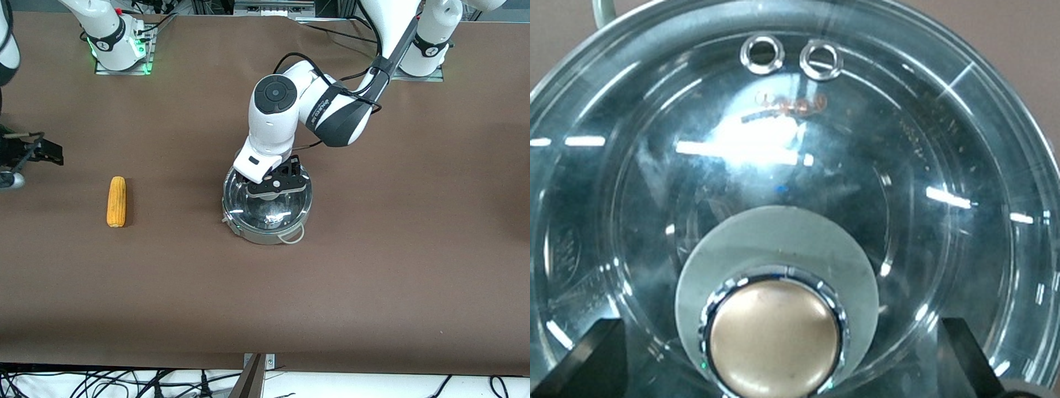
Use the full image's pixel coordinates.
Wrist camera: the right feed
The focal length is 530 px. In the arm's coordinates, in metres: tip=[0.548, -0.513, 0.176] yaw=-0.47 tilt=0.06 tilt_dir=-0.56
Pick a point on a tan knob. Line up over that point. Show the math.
Tan knob: at (773, 344)
Where the gripper would land: (783, 329)
Gap right in the image ~ -0.003 m
Gap up in the image ~ 0.002 m
Image right, in the arm's axes = (cos(yaw), sin(yaw)) = (cos(-0.47), sin(-0.47)) = (0.892, -0.453)
Image up, in the arm's axes = (-sin(yaw), cos(yaw)) = (0.453, 0.892)
Move = gap right * image right + gap up * image up = -0.003 * (0.892, -0.453) + 0.002 * (0.453, 0.892) = (-0.002, 0.003) m
Goal = tip + move = (0.548, -0.513) + (-0.002, 0.003) = (0.546, -0.510) m
Length of the move = sqrt((-0.002)**2 + 0.003**2) = 0.004 m
Lined up before the move (within 0.02 m)? 0.004 < 0.02, so yes
